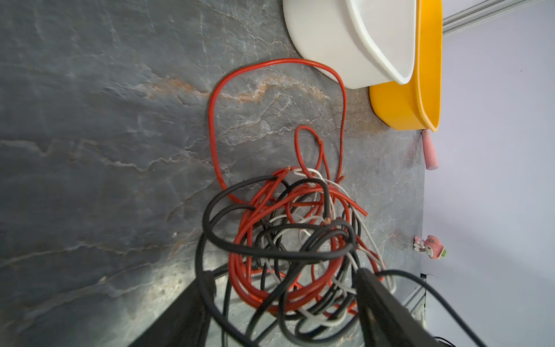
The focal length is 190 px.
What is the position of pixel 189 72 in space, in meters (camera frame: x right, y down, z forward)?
(-0.056, -0.056, 0.118)

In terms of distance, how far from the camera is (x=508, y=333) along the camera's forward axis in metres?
0.46

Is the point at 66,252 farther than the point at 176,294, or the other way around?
the point at 176,294

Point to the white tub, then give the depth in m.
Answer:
[330,39], 0.150 m

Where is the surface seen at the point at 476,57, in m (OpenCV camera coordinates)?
(0.565, -0.306, 0.564)

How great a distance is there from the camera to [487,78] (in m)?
0.54

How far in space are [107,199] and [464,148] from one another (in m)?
0.74

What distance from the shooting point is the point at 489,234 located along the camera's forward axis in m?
0.49

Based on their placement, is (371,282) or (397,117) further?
(397,117)

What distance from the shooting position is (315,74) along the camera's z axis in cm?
20.3

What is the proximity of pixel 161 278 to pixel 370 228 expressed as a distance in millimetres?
282

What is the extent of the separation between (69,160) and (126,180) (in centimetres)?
2.1

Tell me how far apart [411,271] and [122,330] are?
0.56 meters

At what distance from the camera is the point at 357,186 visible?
27.0 cm

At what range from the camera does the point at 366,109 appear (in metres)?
0.29

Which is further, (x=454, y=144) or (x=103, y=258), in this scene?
(x=454, y=144)

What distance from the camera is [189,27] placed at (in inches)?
4.65

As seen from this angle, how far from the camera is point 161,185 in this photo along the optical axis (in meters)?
0.11
